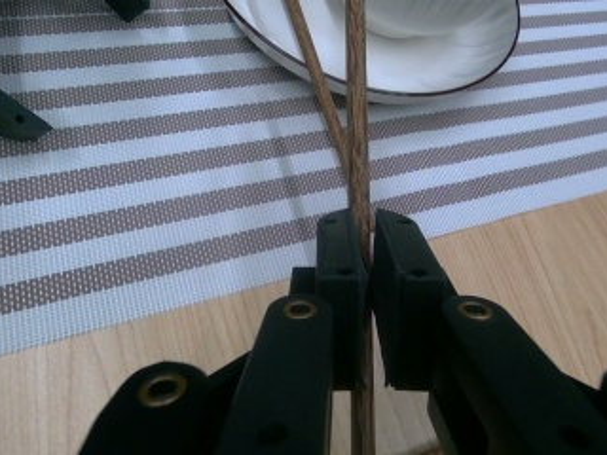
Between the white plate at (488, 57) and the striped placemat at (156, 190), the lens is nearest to the striped placemat.
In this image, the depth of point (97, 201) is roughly 178 mm.
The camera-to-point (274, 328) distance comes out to 66 mm.
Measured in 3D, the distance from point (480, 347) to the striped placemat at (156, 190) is 158 mm.
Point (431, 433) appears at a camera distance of 166 mm.
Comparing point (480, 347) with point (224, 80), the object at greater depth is point (224, 80).
